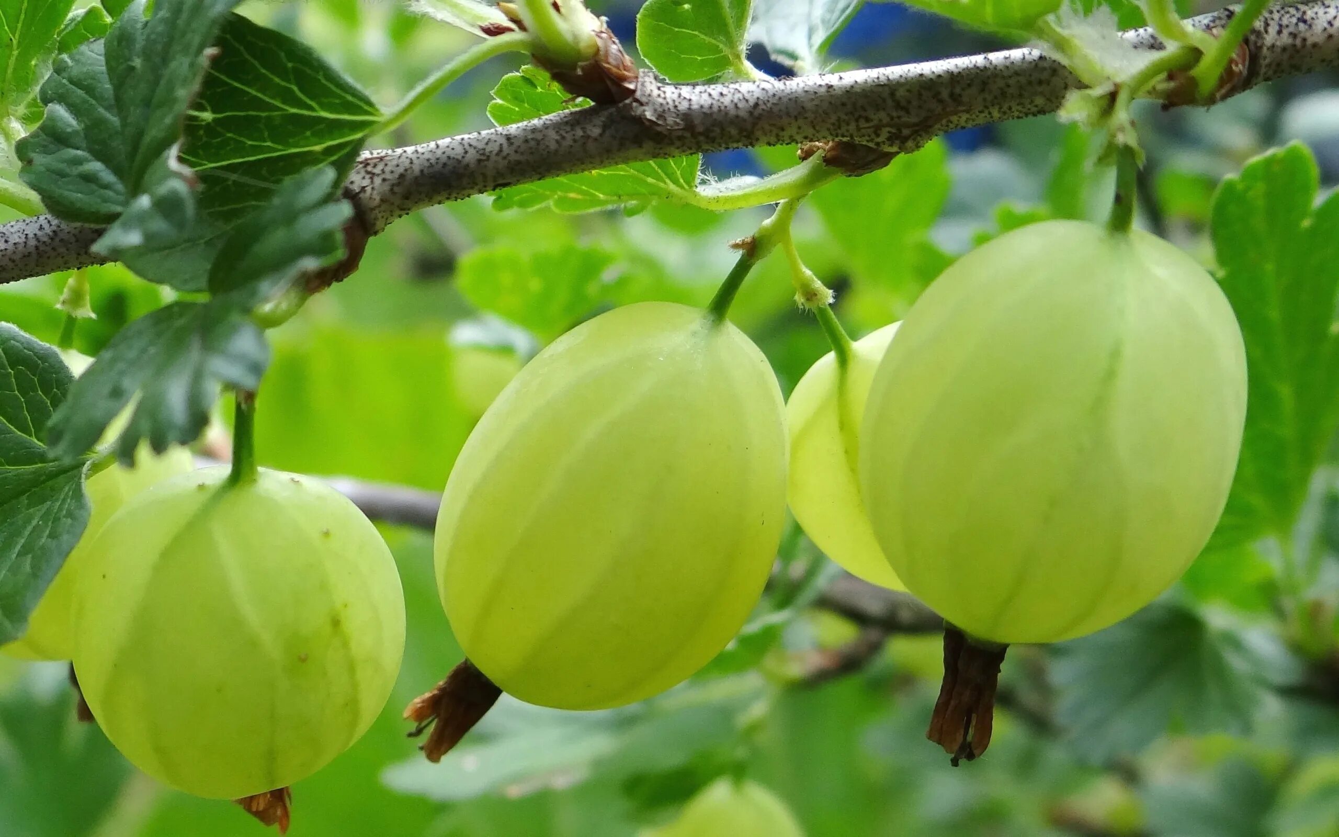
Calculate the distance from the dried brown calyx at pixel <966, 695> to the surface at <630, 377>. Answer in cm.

Straight line: 2.4 centimetres.

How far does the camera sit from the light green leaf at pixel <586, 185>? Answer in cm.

10.8 centimetres.

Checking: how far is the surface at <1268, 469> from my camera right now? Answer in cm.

14.4 centimetres or so.

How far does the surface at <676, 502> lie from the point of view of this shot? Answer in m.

I'd estimate 0.091 metres.

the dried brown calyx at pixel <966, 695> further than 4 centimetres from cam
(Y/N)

Y.

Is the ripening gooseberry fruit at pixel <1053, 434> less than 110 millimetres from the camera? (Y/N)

Y.

